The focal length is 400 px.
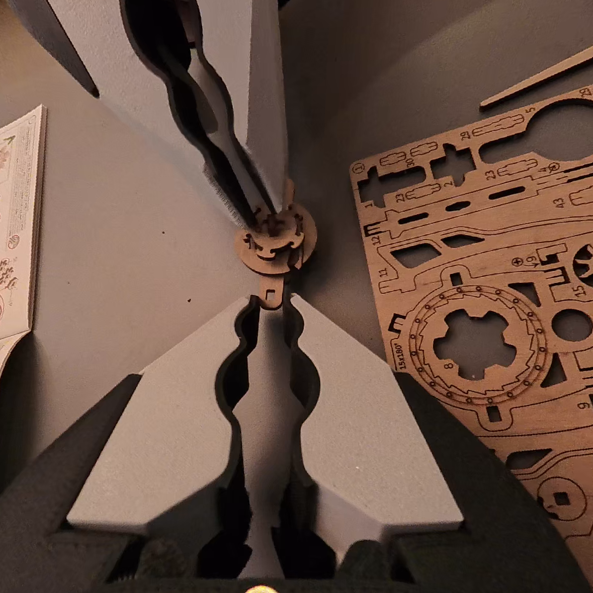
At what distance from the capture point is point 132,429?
0.252 ft

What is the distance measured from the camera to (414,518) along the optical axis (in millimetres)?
62

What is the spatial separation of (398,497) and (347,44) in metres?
0.198

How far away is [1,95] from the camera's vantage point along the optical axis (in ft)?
0.922

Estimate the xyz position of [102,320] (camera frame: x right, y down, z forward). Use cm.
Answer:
(-9.2, 1.3, 18.3)

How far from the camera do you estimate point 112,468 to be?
6.8cm

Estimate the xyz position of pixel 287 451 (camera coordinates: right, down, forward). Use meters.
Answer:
(-0.004, 0.056, 0.137)

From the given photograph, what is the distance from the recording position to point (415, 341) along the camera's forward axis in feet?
0.447

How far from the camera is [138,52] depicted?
0.130m

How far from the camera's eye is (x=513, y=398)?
122 mm

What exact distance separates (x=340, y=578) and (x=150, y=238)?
0.172m

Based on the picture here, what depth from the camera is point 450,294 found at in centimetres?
13.9

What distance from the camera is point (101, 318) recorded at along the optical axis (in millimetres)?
184

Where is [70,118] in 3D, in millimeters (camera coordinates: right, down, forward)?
(-137, -105, 247)
